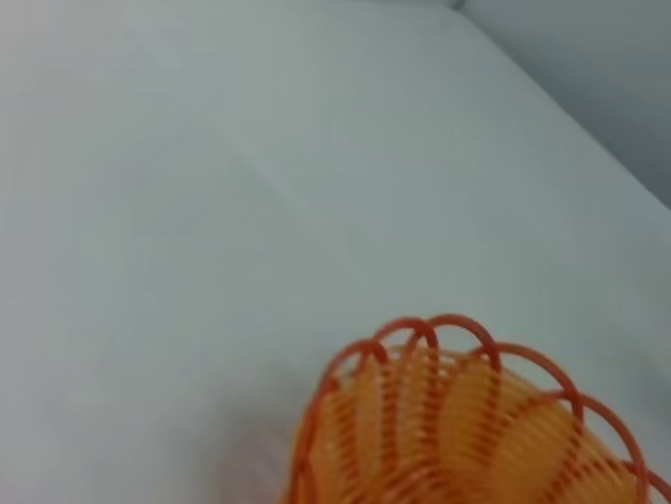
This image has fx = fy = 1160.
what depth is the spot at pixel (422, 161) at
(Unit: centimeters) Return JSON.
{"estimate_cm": 60.4}
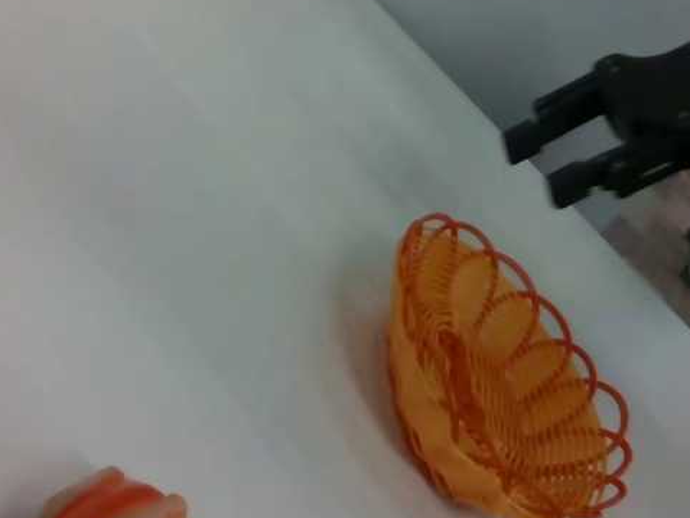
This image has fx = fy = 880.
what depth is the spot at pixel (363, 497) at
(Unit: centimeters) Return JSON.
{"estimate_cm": 35.2}
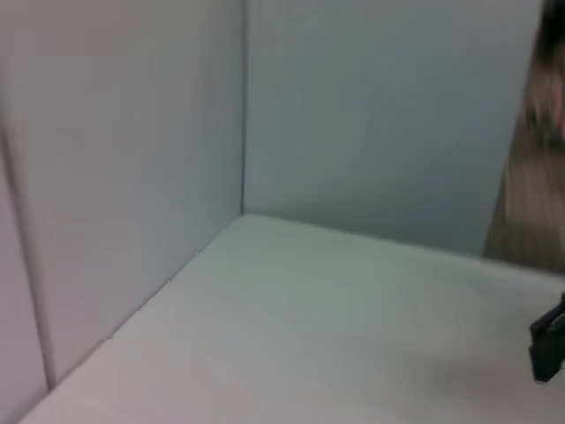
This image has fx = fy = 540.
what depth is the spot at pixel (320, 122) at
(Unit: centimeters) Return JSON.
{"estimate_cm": 70.5}
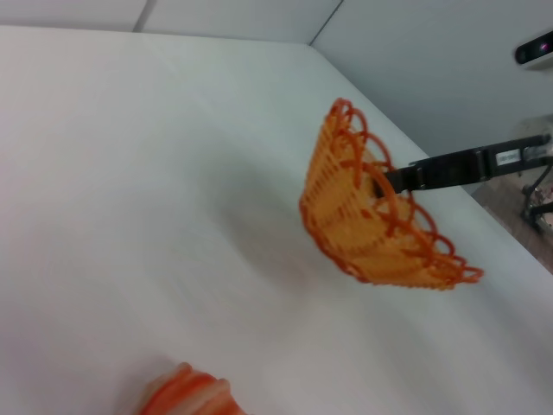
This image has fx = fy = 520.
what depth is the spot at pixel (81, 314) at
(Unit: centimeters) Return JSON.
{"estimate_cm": 26.2}
